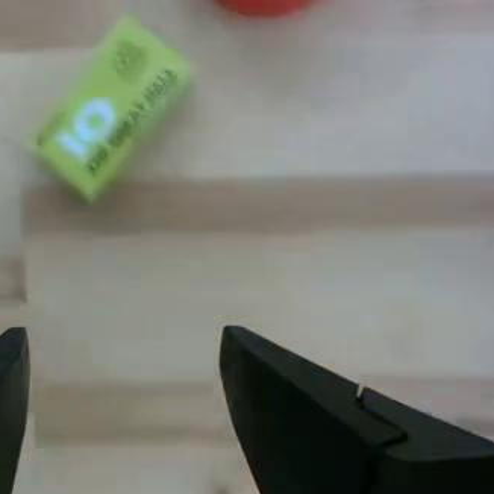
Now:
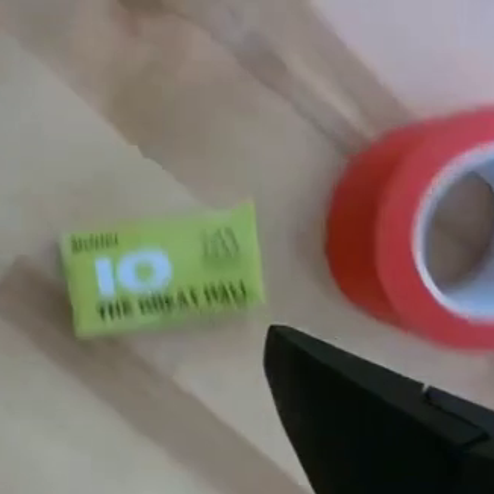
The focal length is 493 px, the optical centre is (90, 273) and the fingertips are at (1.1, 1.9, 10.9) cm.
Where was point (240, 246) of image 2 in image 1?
[140, 46]
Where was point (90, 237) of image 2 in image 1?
[45, 127]
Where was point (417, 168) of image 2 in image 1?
out of view
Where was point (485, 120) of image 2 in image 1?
out of view
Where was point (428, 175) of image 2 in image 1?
out of view
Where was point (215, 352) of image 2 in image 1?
[199, 131]
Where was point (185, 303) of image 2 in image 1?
[139, 115]
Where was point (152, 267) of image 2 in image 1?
[98, 112]
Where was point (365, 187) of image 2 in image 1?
out of view
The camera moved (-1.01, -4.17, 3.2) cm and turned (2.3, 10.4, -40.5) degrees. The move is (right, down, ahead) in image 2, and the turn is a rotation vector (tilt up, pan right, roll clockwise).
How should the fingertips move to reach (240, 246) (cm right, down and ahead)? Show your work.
Match in image 1: (140, 46)
Lens distortion: small
With the camera's turn undone = (140, 46) rotated by (-2.3, -10.4, 40.5) degrees = (181, 127)
Shift in y = 127 − 246 = -119 px
Pixels from centre = 127 − 273 = -146 px
Depth = (focal length × move down − pixels from centre × move ahead) / shift = (493 × (-4.17) − (-146) × 3.2) / (-119) = (-2055.81 − (-467.2)) / (-119) = -1588.61 / (-119) = 13.3 cm
Right of the camera = (x − centre x) × depth / focal length = (240 − 90) × 13.3 / 493 = 4.0 cm
Down from the camera = (y − centre y) × depth / focal length = (246 − 273) × 13.3 / 493 = -0.7 cm
From the fingertips = (right, down, depth) − fingertips = (4.0, -0.7, 13.3) − (1.1, 1.9, 10.9) = (2.9, -2.6, 2.4) cm
Between the fingers? no
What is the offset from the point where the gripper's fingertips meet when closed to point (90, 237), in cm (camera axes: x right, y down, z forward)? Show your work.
Match in image 1: (45, 127)
Lens distortion: small
With the camera's turn undone = (45, 127) rotated by (-2.3, -10.4, 40.5) degrees = (62, 120)
Shift in y = 120 − 237 = -117 px
Pixels from centre = 120 − 273 = -153 px
Depth = (focal length × move down − pixels from centre × move ahead) / shift = (493 × (-4.17) − (-153) × 3.2) / (-117) = (-2055.81 − (-489.6)) / (-117) = -1566.21 / (-117) = 13.4 cm
Right of the camera = (x − centre x) × depth / focal length = (90 − 90) × 13.4 / 493 = 0.0 cm
Down from the camera = (y − centre y) × depth / focal length = (237 − 273) × 13.4 / 493 = -1.0 cm
From the fingertips = (right, down, depth) − fingertips = (0.0, -1.0, 13.4) − (1.1, 1.9, 10.9) = (-1.1, -2.9, 2.5) cm
Between the fingers? no
